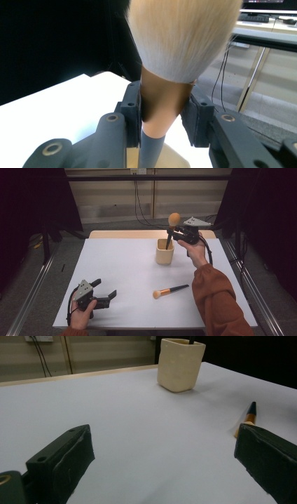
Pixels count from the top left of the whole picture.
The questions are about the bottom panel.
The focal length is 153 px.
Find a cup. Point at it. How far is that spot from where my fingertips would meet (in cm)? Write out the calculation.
Where the fingertips would meet: pixel (161, 430), depth: about 11.4 cm
Cup: pixel (180, 364), depth: about 32.6 cm
Forward = object depth - fingertip depth = 32.6 - 11.4 = 21.2 cm
Right of the fingertips: about 5.8 cm
Down from the fingertips: about -12.8 cm
Total distance = sqrt(forward^2 + right^2 + down^2) = sqrt(21.2^2 + 5.8^2 + (-12.8)^2) = 25.4 cm
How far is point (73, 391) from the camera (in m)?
0.330
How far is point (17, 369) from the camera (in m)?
1.128
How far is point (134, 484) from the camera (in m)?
0.164
